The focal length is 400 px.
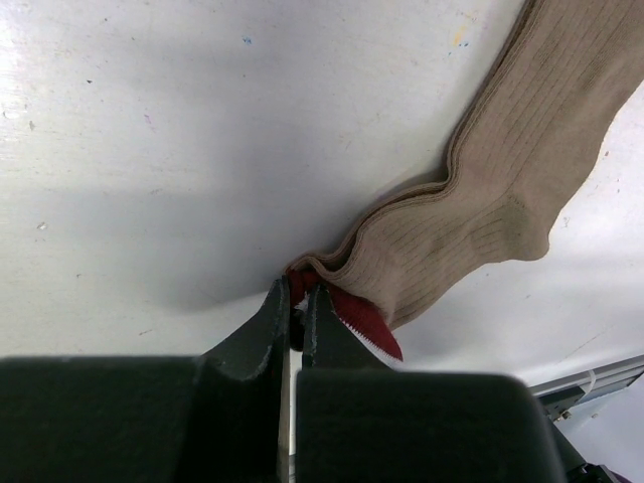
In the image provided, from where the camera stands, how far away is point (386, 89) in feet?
0.393

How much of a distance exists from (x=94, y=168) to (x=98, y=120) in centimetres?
1.3

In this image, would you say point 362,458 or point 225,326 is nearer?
point 362,458

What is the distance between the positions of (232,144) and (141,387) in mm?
89

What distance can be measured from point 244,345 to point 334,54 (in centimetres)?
7.9

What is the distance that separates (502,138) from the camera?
0.149 metres

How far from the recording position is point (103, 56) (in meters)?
0.087

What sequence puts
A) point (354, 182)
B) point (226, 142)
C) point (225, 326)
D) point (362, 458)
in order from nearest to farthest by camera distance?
1. point (362, 458)
2. point (226, 142)
3. point (354, 182)
4. point (225, 326)

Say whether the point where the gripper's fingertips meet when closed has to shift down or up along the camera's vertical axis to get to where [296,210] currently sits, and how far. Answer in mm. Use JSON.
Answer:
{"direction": "up", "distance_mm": 29}

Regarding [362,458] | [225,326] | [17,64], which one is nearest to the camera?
[362,458]

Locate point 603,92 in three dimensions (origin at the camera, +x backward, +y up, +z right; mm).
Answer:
(-152, 60, 111)

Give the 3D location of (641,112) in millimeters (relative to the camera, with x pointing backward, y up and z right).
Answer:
(-177, 60, 146)

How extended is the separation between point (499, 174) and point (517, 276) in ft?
0.312

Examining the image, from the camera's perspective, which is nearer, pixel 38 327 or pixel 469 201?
pixel 38 327

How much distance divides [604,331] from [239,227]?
39.4cm

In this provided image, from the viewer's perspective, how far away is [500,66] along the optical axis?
12.9cm

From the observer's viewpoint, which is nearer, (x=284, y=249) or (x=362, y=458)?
(x=362, y=458)

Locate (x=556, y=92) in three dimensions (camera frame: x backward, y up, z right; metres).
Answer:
(-0.144, 0.056, 0.087)

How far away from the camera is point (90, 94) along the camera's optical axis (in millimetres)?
90

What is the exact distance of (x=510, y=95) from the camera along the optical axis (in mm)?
138

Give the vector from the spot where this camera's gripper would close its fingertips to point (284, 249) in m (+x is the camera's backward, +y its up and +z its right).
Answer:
(0.005, 0.016, -0.007)

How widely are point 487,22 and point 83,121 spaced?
0.117 metres

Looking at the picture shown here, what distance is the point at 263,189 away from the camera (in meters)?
0.125

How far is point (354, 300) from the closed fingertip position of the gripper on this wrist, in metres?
0.025

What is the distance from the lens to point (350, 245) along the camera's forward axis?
15.1 centimetres

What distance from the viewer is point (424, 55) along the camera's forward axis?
0.385 ft

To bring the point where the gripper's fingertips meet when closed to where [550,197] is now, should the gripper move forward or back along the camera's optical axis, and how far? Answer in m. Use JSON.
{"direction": "forward", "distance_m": 0.031}
